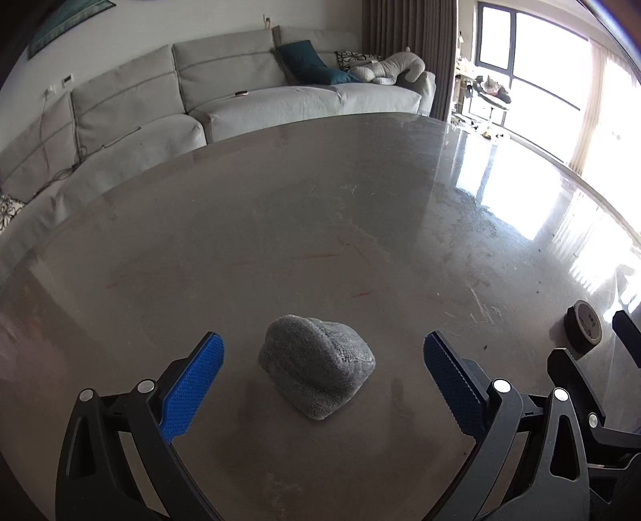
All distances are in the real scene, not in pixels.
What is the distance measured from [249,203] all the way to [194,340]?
16.1cm

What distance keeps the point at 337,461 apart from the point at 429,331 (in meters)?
0.099

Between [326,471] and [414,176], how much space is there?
1.069 ft

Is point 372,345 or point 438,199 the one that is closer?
point 372,345

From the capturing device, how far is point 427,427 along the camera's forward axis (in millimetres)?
106

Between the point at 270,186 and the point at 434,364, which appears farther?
the point at 270,186

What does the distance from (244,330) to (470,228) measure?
23.2 cm

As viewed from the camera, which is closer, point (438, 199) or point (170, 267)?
point (170, 267)

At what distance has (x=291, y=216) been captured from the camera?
0.762ft

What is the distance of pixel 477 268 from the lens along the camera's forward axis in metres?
0.185

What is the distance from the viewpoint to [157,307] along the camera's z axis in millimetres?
162

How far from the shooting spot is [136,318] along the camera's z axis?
15.4cm

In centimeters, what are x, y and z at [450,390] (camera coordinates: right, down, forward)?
(5.0, 4.7, 7.7)

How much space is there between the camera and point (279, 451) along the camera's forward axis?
0.333 feet

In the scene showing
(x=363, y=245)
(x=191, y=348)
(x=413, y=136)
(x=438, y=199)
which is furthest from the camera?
(x=413, y=136)

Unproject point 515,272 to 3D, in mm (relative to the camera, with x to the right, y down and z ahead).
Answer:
(183, 4, 180)

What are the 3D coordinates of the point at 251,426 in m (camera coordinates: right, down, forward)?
(-0.038, 0.086, 0.110)

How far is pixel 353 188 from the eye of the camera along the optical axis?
26.9 cm

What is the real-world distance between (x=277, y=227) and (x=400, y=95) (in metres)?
1.659

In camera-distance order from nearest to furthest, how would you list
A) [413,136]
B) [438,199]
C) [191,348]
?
[191,348]
[438,199]
[413,136]

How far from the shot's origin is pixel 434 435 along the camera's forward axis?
0.102 metres

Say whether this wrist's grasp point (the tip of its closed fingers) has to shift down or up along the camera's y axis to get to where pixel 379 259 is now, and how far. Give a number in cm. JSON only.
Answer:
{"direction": "up", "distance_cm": 4.2}

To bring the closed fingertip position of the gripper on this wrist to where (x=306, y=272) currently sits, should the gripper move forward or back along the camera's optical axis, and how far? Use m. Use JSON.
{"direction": "forward", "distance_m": 0.054}

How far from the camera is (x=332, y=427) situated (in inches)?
4.37

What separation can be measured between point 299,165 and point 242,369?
271 mm

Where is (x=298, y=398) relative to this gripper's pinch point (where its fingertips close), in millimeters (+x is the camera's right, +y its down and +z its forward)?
(-10, 25, -30)

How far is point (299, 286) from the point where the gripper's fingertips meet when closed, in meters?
0.052
